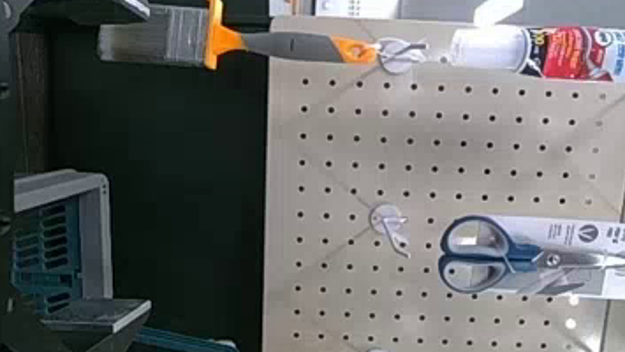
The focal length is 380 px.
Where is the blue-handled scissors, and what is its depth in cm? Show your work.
Location: (485, 256)
Edge pixels: (442, 255), (620, 255)
Size in the image = 620 - 442 = 178 px
Actual size ≈ 16.1 cm
Depth = focal length × actual size / size in the image = 380 × 16.1 / 178 = 34.4 cm
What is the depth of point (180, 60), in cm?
31.5
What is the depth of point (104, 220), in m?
0.308
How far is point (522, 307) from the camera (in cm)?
43.7
